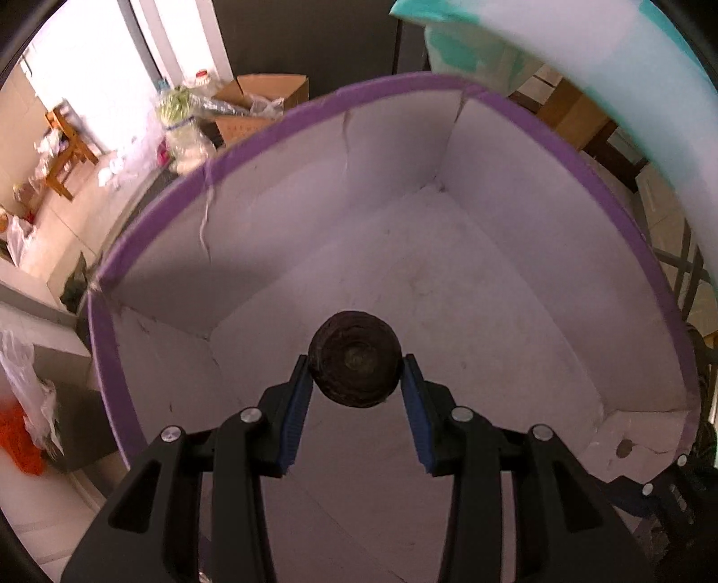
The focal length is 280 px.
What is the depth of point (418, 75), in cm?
12.3
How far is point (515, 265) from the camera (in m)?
0.21
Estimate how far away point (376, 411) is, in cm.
18.0
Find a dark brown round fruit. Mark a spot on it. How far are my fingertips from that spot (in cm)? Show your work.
Where the fingertips would meet: pixel (357, 368), depth ≈ 13.1 cm
Dark brown round fruit: pixel (355, 351), depth ≈ 11.8 cm
Forward = object depth − fingertip depth = 11.8 − 13.1 = -1.3 cm
Right of the fingertips ≈ -0.1 cm
Down from the fingertips ≈ -1.1 cm
Distance = √(forward² + right² + down²) = √((-1.3)² + (-0.1)² + (-1.1)²) = 1.7 cm
